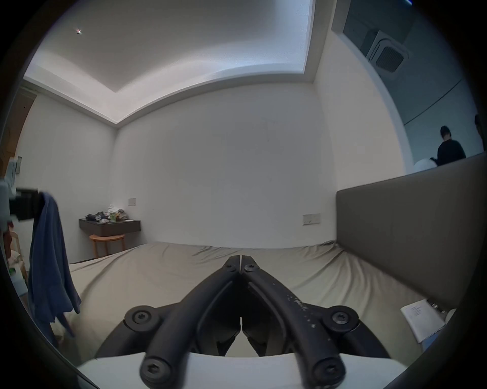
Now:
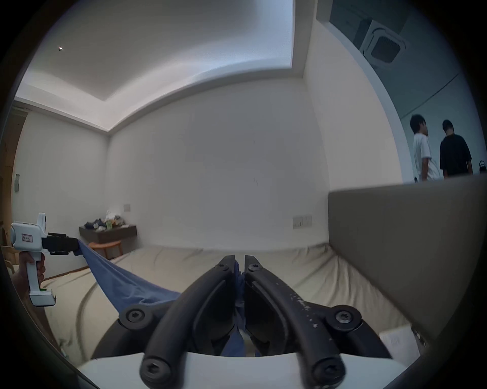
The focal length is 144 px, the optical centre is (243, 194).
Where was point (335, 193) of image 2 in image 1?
[343, 191]
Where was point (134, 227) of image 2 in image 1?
[138, 222]
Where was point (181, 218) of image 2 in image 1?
[191, 214]
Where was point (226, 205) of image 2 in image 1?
[239, 201]
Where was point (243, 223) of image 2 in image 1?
[255, 220]
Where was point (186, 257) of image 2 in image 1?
[196, 252]
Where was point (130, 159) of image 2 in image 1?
[139, 153]
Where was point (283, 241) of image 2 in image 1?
[293, 238]
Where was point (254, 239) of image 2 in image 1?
[265, 236]
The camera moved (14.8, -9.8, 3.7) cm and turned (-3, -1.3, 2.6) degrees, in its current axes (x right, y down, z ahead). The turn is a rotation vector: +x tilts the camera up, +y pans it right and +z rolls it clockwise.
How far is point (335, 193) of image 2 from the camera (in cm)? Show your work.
Match in image 1: (343, 191)
Lens distortion: too large to triangulate
Depth ≈ 93.6 cm
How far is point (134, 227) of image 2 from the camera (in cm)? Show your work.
Match in image 1: (138, 222)
Lens distortion: too large to triangulate
Depth ≈ 153.3 cm
